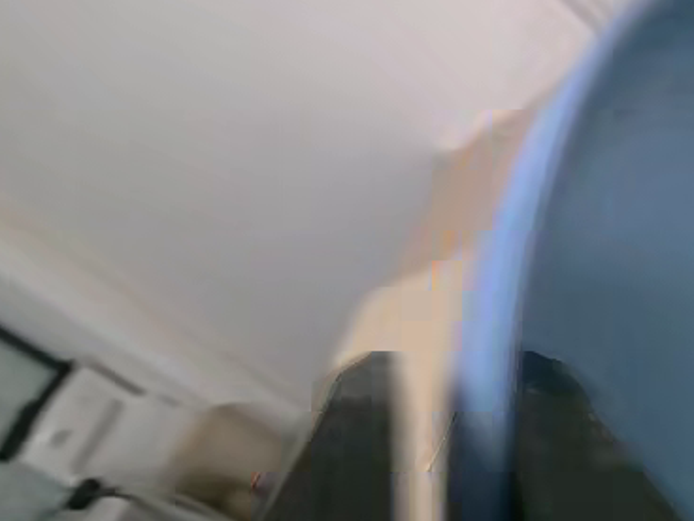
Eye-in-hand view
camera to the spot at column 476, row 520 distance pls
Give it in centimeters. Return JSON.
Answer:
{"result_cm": 6.9}
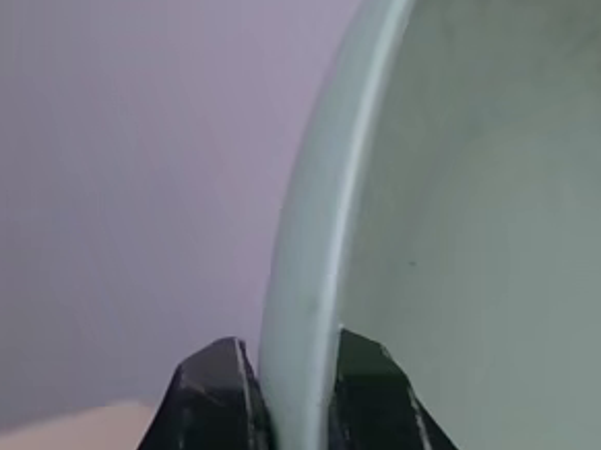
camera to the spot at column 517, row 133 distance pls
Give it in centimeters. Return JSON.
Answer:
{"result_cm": 14.9}
